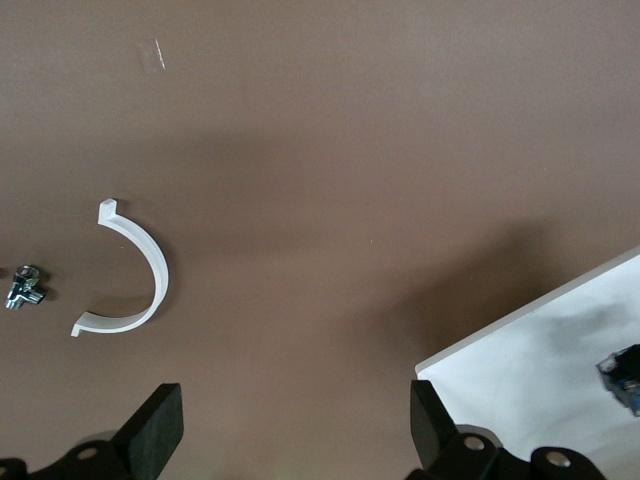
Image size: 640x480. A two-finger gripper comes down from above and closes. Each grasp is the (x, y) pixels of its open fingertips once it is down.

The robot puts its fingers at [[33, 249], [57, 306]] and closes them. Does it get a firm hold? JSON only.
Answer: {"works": false, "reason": "slips"}

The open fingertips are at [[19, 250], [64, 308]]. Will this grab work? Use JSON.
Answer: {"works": false, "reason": "slips"}

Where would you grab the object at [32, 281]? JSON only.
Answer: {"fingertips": [[11, 264], [36, 309]]}

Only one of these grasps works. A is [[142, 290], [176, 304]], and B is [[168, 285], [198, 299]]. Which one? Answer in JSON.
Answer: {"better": "A", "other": "finger_hits_object"}

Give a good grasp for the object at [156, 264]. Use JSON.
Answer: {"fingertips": [[151, 288], [173, 295]]}

